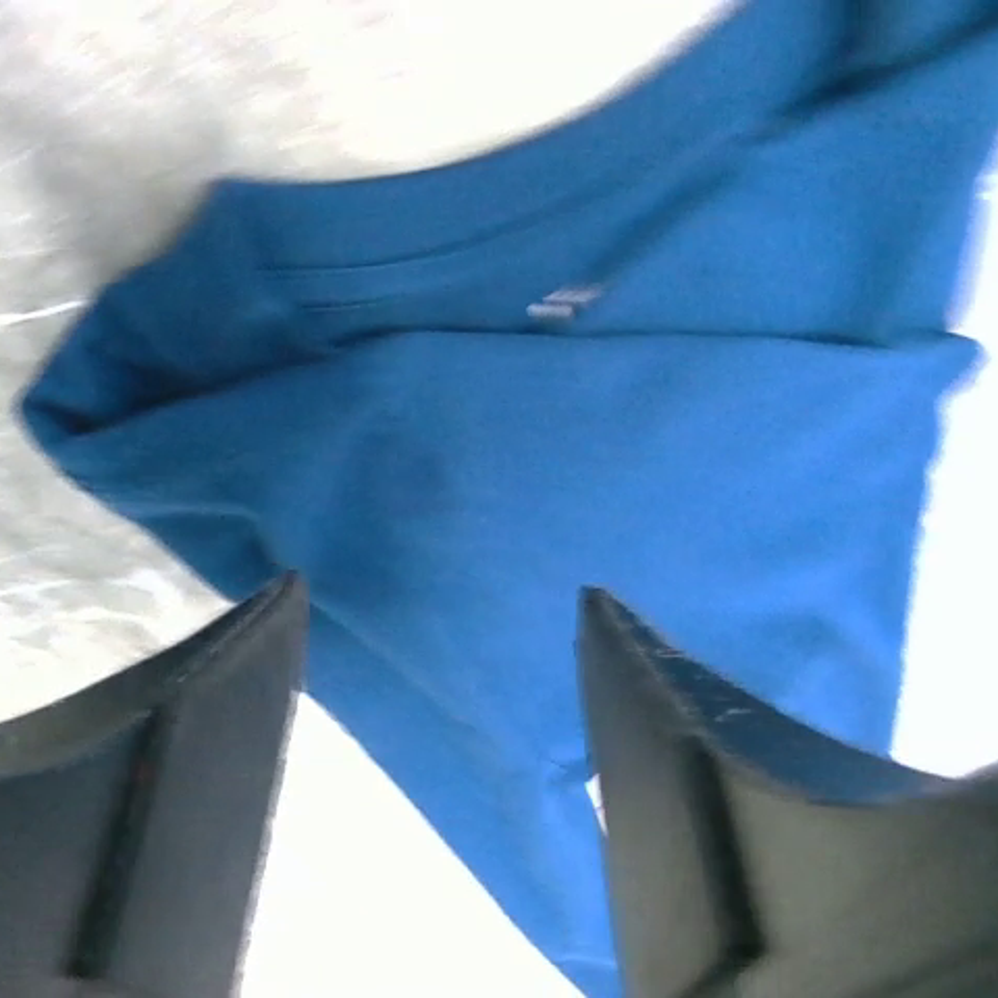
Looking at this frame, should the TCP go left to align with the navy cloth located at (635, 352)?
[A] Yes
[B] No
[B]

By how much should the gripper move forward to bring its tips level with the navy cloth?
[A] 8.1 cm
[B] 5.7 cm
[C] 4.0 cm
[A]

